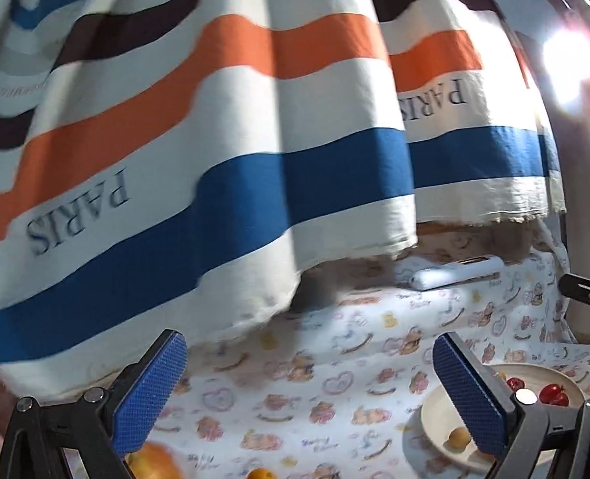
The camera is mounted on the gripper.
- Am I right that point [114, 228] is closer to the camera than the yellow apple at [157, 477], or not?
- No.
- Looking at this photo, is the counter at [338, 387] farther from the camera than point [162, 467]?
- Yes.
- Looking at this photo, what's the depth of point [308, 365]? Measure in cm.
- About 28.4 centimetres.
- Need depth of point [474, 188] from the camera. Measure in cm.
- Estimated at 29.6 centimetres.
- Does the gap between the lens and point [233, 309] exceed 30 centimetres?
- No.
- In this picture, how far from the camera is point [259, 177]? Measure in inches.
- Point [259, 177] sits about 8.0 inches away.
